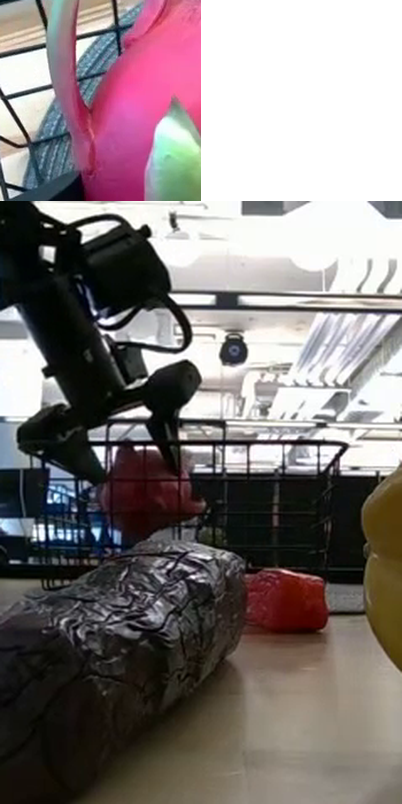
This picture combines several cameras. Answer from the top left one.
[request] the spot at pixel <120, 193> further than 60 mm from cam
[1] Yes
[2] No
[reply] 1
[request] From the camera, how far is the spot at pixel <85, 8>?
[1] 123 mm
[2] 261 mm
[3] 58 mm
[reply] 2
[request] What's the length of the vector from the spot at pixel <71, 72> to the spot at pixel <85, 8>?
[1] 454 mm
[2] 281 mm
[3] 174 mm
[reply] 3
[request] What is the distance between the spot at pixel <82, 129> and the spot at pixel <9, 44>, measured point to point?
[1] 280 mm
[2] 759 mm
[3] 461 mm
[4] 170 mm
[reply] 4
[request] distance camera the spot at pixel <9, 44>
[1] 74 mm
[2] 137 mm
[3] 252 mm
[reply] 3
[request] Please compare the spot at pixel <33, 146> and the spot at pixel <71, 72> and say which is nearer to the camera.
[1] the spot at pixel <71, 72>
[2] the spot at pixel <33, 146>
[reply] 1
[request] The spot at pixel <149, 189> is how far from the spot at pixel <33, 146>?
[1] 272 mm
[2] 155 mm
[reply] 2
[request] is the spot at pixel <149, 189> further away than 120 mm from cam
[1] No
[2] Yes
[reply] 1
